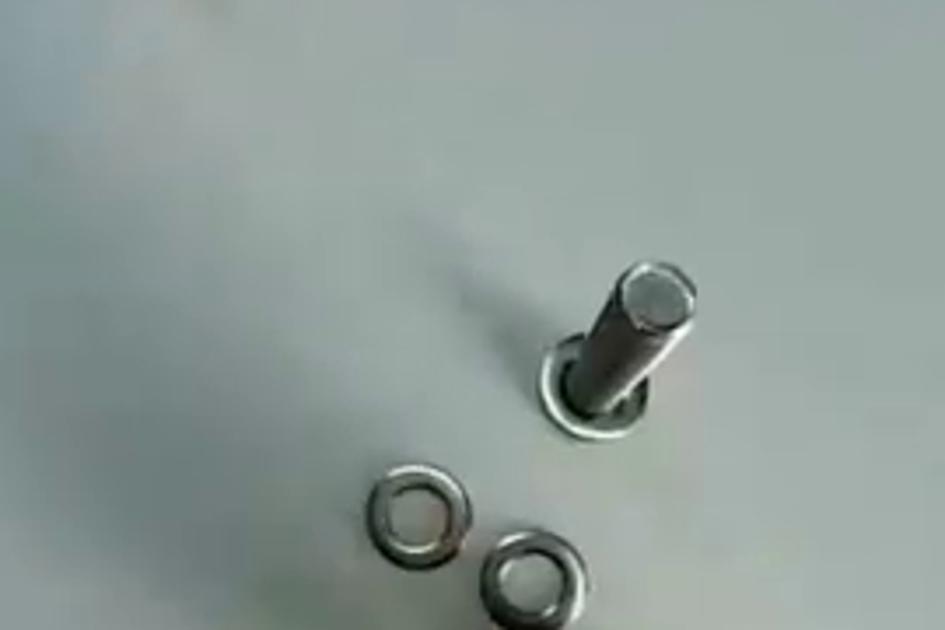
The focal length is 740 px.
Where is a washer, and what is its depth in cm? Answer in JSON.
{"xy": [411, 477], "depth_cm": 13.0}
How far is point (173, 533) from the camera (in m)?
0.129
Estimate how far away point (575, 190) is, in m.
0.143
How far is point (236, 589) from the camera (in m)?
0.127
